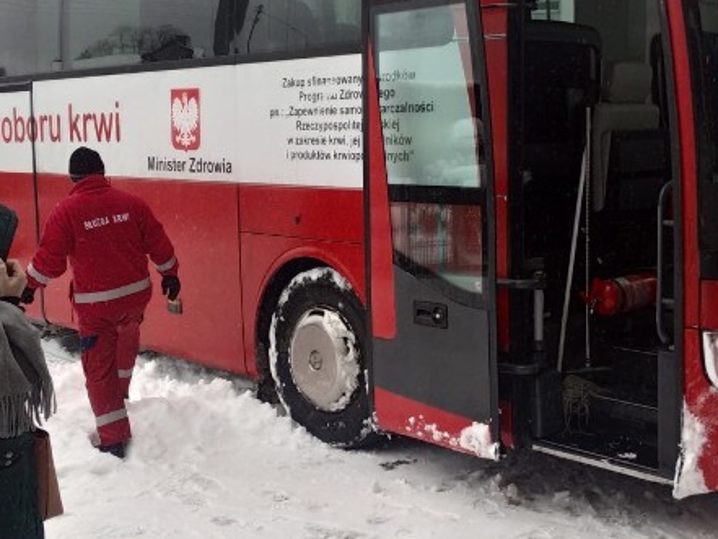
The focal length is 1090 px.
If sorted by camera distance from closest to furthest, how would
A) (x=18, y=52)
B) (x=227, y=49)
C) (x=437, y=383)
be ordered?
1. (x=437, y=383)
2. (x=227, y=49)
3. (x=18, y=52)

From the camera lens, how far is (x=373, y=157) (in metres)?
5.62

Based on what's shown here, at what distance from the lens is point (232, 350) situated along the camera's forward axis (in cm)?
709

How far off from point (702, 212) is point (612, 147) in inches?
45.6

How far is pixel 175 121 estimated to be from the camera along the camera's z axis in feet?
23.7

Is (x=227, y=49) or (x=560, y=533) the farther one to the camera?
(x=227, y=49)

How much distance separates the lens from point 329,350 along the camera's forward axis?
20.3 ft

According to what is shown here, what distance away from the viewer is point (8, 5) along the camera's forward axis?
8.95m

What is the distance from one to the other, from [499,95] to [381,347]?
1511mm

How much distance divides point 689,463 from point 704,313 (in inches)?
24.7

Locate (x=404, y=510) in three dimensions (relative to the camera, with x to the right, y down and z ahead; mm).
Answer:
(225, 1177, 5369)

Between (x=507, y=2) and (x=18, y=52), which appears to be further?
(x=18, y=52)

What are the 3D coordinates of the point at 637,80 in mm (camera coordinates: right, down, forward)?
(1449, -982, 5573)

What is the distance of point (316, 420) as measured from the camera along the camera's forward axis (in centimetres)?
640

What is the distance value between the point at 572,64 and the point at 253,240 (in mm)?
2388

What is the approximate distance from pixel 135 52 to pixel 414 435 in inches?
139

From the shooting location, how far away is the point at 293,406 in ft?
21.5

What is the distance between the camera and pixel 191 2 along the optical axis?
6.93 m

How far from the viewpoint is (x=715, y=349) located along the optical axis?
4432 millimetres

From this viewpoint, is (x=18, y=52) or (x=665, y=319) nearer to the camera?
(x=665, y=319)

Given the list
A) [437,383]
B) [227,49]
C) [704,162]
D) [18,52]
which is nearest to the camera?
[704,162]

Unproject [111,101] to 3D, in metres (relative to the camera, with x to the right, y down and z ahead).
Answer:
(-1.77, -1.20, 7.79)

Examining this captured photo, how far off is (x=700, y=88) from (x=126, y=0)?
4536 mm
